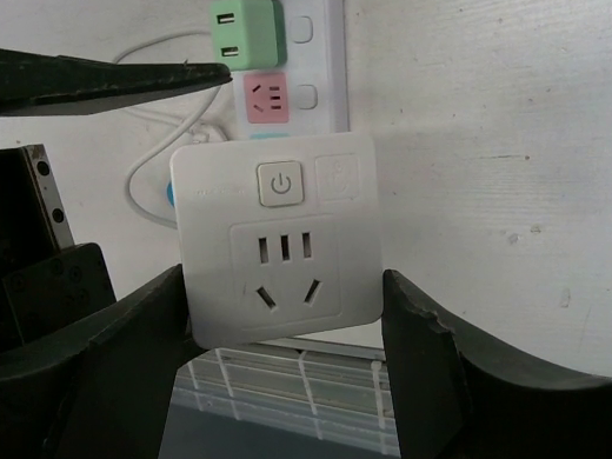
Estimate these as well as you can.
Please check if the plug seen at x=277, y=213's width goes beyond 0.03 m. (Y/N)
Y
